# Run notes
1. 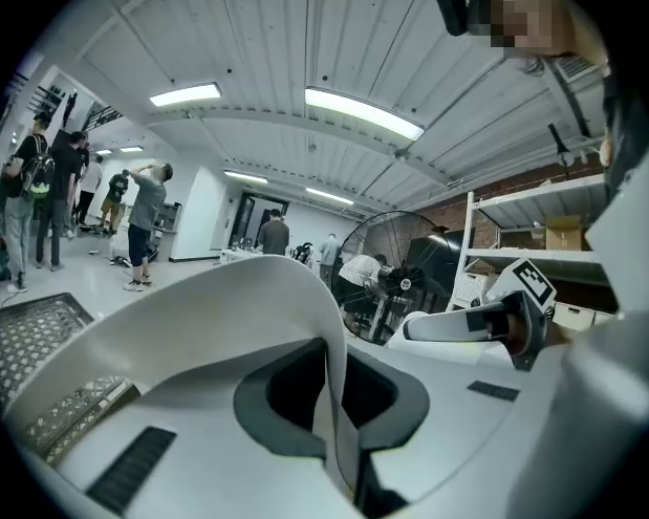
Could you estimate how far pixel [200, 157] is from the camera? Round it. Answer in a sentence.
I'd say 2.8 metres.
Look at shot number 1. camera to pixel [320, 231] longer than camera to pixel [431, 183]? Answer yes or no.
Yes.
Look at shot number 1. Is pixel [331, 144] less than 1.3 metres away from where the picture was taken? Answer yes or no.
No.
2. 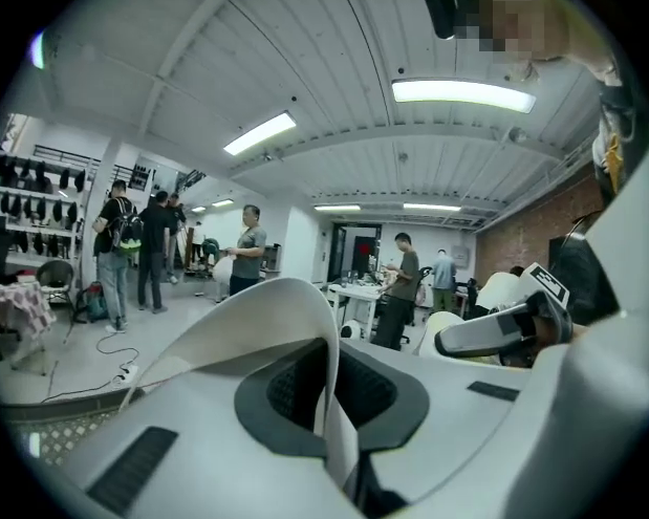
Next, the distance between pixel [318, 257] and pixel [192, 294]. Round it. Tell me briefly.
Around 3.7 metres.
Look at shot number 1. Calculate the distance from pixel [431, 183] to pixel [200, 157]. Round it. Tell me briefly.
Close to 5.1 metres.
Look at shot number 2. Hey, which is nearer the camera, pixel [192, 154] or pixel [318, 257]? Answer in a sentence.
Pixel [192, 154] is in front.
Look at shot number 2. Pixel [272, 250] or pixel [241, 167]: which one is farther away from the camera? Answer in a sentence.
Pixel [272, 250] is more distant.
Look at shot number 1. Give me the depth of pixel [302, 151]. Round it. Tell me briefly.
About 2.7 metres.
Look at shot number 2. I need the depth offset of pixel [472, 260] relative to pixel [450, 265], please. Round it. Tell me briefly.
Looks like 0.8 metres.
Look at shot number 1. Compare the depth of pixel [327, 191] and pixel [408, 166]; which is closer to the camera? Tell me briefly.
Pixel [408, 166].
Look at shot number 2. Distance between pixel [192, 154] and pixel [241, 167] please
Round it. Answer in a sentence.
I get 1.1 metres.
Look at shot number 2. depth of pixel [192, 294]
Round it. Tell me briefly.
Maybe 2.7 metres.
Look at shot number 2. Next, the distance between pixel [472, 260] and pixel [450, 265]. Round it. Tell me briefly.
~1.9 metres
